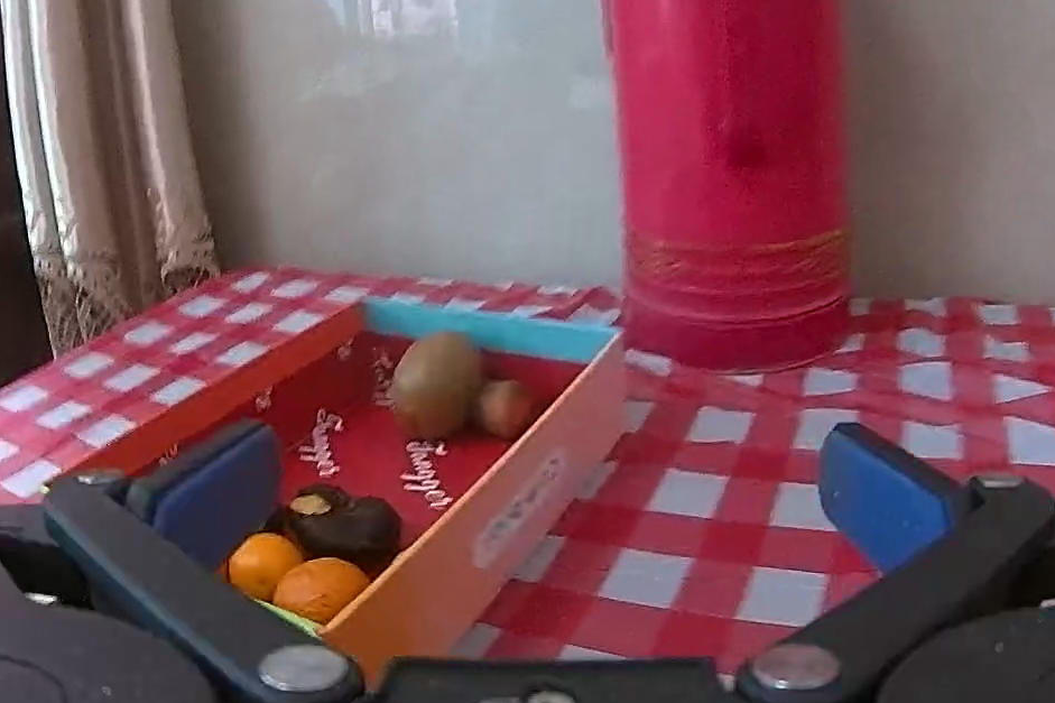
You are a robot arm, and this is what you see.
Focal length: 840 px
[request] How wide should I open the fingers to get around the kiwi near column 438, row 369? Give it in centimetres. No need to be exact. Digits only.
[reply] 5
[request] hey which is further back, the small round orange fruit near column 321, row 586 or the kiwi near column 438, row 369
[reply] kiwi
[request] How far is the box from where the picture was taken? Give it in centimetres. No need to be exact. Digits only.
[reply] 28
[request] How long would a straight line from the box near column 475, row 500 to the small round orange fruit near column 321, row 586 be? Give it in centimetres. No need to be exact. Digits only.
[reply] 6
